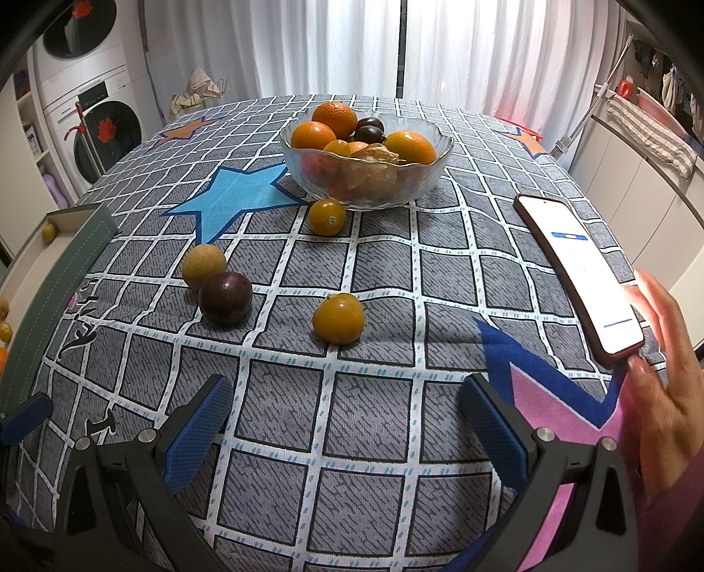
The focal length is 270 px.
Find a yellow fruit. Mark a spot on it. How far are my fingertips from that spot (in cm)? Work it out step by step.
Where the fingertips would meet: at (346, 375), depth ≈ 12.9 cm
Yellow fruit: at (338, 317), depth ≈ 11.2 cm
Ahead = object depth − fingertip depth = 11.2 − 12.9 = -1.7 cm
Right of the fingertips ≈ -0.4 cm
Down from the fingertips ≈ -2.9 cm
Straight-line distance = √(ahead² + right² + down²) = √((-1.7)² + (-0.4)² + (-2.9)²) = 3.4 cm
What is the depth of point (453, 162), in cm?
23.9
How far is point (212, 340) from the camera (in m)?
0.123
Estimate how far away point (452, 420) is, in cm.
10.2
